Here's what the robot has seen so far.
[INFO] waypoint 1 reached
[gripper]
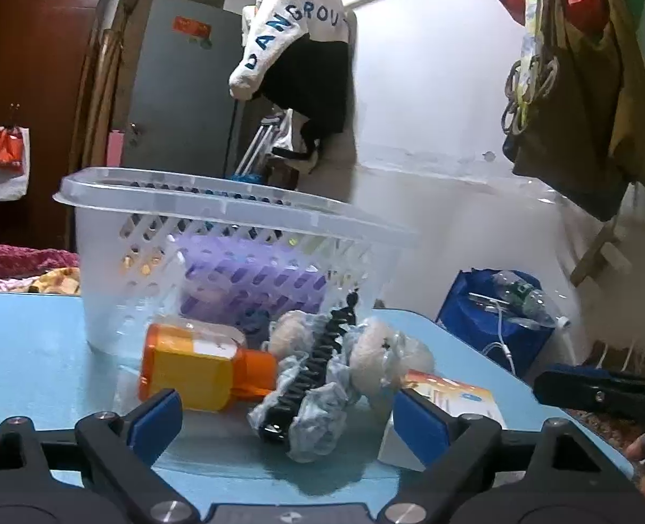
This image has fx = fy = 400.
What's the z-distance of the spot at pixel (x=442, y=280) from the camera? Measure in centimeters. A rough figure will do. Estimated at 103 centimeters.
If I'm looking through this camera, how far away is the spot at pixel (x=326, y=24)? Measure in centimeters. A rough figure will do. I'd say 137 centimeters.
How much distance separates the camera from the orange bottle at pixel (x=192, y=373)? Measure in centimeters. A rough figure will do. About 20 centimeters.
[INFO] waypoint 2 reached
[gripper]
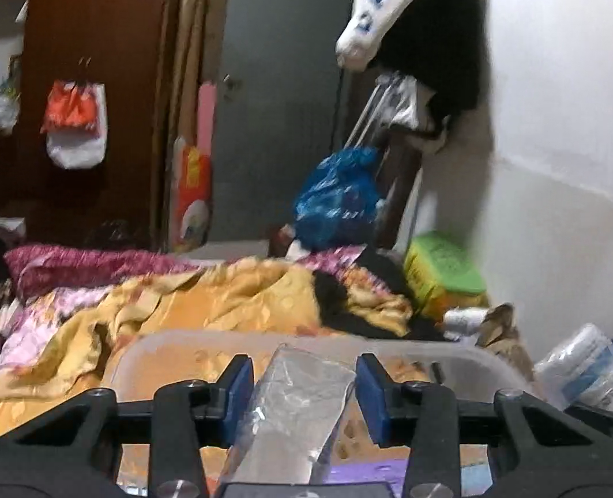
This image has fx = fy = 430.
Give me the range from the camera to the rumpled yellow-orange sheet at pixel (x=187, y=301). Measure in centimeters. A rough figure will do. Somewhere near 108 centimeters.
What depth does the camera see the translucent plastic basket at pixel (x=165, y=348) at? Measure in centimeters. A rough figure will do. Its depth is about 27 centimeters.
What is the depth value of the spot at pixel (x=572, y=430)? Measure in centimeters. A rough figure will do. Its depth is about 7 centimeters.
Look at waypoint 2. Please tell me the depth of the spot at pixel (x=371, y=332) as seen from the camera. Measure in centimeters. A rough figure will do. The depth is 100 centimeters.
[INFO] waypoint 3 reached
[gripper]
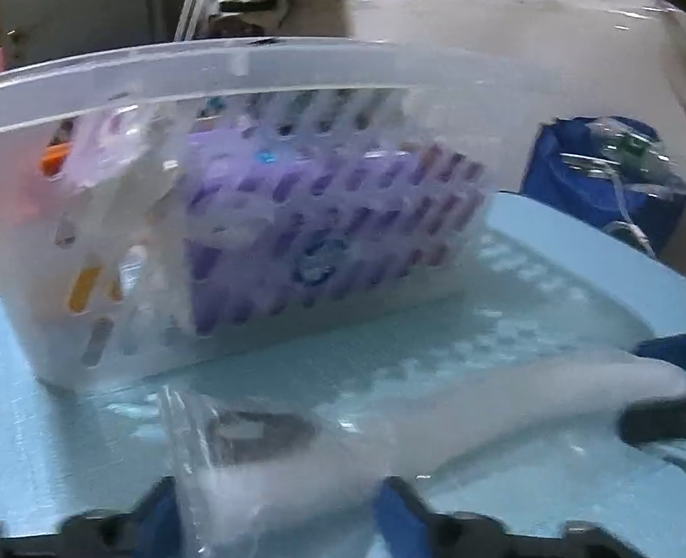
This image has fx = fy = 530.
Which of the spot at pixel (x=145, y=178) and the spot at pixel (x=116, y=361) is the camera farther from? I'd go with the spot at pixel (x=116, y=361).
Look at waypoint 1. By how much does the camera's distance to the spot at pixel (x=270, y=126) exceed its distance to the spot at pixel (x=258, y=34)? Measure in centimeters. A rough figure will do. Estimated 72 centimeters.
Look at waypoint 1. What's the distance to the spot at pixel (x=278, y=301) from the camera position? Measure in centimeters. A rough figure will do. Depth: 30 centimeters.
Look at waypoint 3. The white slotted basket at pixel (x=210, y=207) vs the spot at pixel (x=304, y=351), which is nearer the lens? The closer one is the white slotted basket at pixel (x=210, y=207).
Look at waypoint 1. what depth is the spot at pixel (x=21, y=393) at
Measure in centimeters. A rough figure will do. Its depth is about 19 centimeters.
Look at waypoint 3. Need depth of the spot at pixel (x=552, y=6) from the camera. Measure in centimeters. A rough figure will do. Depth: 78 centimeters.
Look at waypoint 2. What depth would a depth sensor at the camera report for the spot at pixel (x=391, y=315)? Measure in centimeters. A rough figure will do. It's 108 centimeters away.
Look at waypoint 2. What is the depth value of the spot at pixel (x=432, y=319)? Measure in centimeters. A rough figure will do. It's about 114 centimeters away.
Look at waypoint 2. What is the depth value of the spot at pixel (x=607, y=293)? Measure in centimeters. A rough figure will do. Estimated at 74 centimeters.
